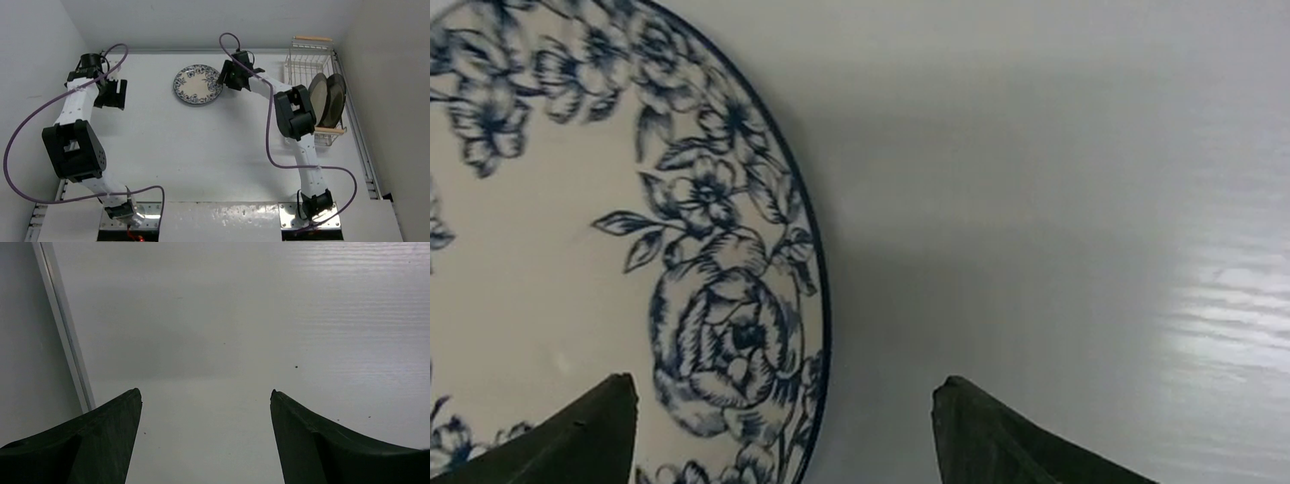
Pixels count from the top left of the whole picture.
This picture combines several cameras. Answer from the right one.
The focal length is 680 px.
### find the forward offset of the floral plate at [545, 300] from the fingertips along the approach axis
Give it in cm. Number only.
7.8

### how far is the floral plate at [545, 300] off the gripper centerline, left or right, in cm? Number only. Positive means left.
8.8

